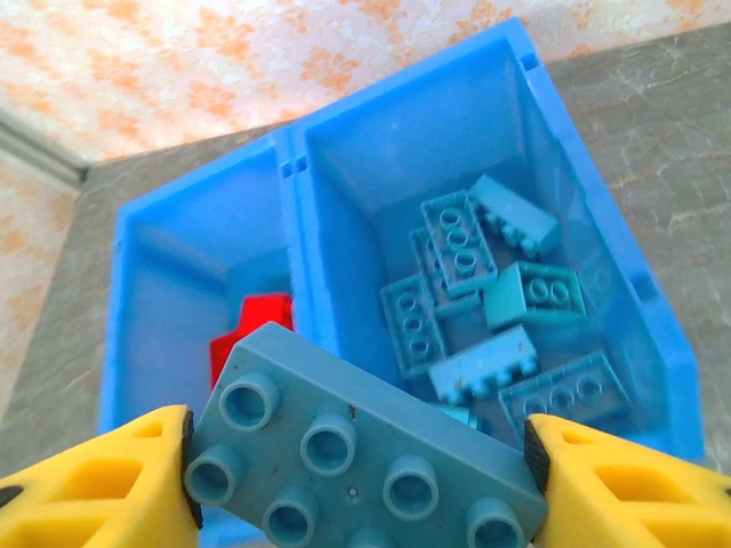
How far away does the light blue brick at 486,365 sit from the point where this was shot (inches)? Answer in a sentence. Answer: The z-distance from the camera to the light blue brick at 486,365 is 10.4 inches.
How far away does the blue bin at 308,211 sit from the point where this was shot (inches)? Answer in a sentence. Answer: The z-distance from the camera to the blue bin at 308,211 is 10.2 inches.
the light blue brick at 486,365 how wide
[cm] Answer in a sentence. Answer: A grasp on the light blue brick at 486,365 requires a jaw opening of about 2.9 centimetres.
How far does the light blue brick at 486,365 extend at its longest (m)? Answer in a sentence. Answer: The maximum extent of the light blue brick at 486,365 is roughly 0.064 metres.
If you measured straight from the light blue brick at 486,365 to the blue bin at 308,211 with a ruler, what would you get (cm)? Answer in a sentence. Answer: As the crow flies, the light blue brick at 486,365 to the blue bin at 308,211 is 13.8 centimetres.
